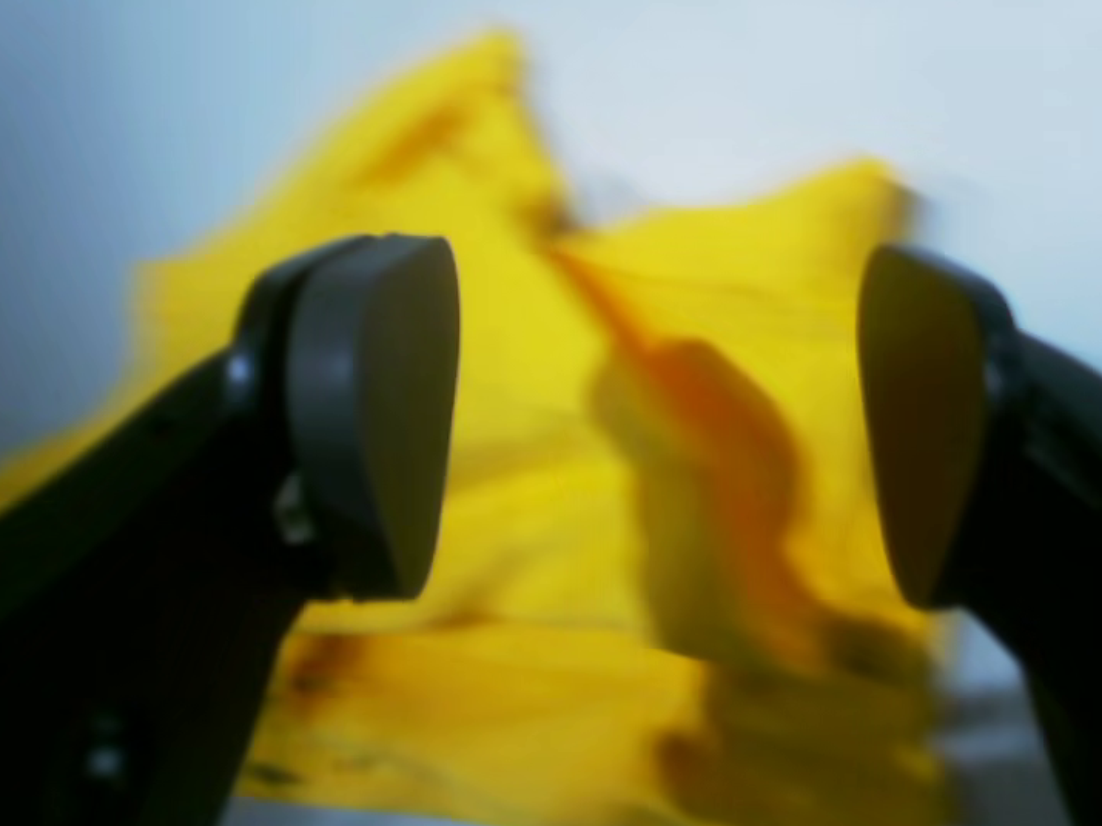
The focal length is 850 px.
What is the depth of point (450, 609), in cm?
24.4
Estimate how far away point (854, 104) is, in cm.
16.5
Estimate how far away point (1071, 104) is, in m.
0.14
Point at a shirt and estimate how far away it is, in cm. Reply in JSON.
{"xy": [527, 674], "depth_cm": 23.2}
